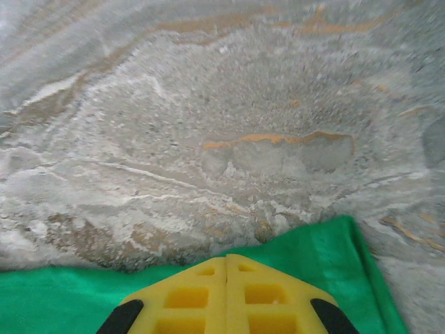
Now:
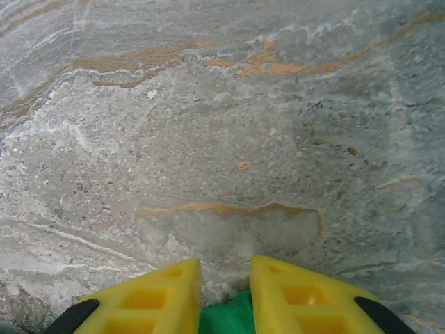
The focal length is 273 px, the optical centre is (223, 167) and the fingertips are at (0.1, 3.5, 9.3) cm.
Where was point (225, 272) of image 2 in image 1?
[273, 190]
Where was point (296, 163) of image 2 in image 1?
[336, 99]
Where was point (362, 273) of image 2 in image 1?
[384, 183]
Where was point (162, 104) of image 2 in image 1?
[231, 58]
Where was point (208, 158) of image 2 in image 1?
[266, 99]
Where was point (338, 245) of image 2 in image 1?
[366, 162]
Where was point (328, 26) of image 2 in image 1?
out of view
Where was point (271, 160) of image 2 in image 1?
[317, 98]
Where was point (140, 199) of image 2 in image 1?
[206, 135]
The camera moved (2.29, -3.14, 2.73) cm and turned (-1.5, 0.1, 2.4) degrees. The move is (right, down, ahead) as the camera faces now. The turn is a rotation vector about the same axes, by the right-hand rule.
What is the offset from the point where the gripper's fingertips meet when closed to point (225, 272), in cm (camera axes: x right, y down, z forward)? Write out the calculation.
Match in image 1: (273, 190)
Lens distortion: small
With the camera's turn undone = (273, 190) rotated by (1.5, -0.1, -2.4) degrees = (273, 181)
Shift in y = 181 − 272 = -91 px
Pixels from centre = 181 − 167 = 14 px
Depth = (focal length × move down − pixels from centre × move ahead) / shift = (273 × (-3.14) − 14 × 2.73) / (-91) = (-857.22 − 38.22) / (-91) = -895.44 / (-91) = 9.8 cm
Right of the camera = (x − centre x) × depth / focal length = (225 − 223) × 9.8 / 273 = 0.1 cm
Down from the camera = (y − centre y) × depth / focal length = (272 − 167) × 9.8 / 273 = 3.8 cm
From the fingertips = (right, down, depth) − fingertips = (0.1, 3.8, 9.8) − (0.1, 3.5, 9.3) = (0.0, 0.3, 0.5) cm
Between the fingers? yes
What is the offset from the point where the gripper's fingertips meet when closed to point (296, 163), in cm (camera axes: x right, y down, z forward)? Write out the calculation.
Match in image 1: (336, 99)
Lens distortion: small
With the camera's turn undone = (336, 99) rotated by (1.5, -0.1, -2.4) degrees = (333, 87)
Shift in y = 87 − 163 = -76 px
Pixels from centre = 87 − 167 = -80 px
Depth = (focal length × move down − pixels from centre × move ahead) / shift = (273 × (-3.14) − (-80) × 2.73) / (-76) = (-857.22 − (-218.4)) / (-76) = -638.82 / (-76) = 8.4 cm
Right of the camera = (x − centre x) × depth / focal length = (296 − 223) × 8.4 / 273 = 2.2 cm
Down from the camera = (y − centre y) × depth / focal length = (163 − 167) × 8.4 / 273 = -0.1 cm
From the fingertips = (right, down, depth) − fingertips = (2.2, -0.1, 8.4) − (0.1, 3.5, 9.3) = (2.1, -3.6, -0.9) cm
Between the fingers? no
